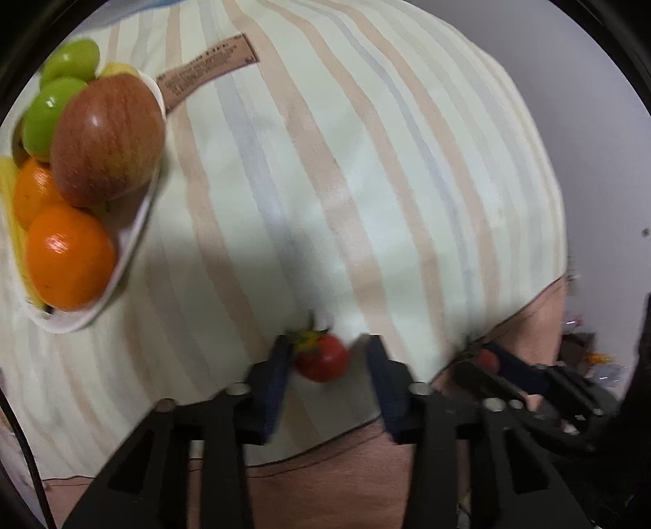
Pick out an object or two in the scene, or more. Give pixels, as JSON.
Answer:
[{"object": "brown rectangular fabric label", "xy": [208, 67]}, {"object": "white shallow bowl", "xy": [125, 226]}, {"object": "big red-yellow apple", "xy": [108, 138]}, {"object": "green calyx", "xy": [309, 337]}]

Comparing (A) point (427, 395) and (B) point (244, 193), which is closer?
(A) point (427, 395)

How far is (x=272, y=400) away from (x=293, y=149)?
0.329 feet

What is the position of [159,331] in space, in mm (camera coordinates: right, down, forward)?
(-76, 26, 93)

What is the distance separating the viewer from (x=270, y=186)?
3.88 inches

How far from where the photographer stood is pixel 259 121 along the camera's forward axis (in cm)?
9.7

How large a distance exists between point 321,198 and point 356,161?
0.02 m

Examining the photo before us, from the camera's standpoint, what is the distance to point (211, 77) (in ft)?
0.29

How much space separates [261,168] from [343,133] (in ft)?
0.13

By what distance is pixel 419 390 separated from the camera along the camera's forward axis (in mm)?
71

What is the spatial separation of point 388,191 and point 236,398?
0.10 meters

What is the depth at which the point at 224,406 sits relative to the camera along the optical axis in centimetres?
6.5

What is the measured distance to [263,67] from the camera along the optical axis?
0.306ft

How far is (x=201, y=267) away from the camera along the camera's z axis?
0.317ft

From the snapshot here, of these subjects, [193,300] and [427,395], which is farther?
[193,300]

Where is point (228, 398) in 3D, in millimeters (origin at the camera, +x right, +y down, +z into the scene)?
(-31, 40, 68)

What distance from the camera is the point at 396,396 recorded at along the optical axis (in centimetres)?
7.1
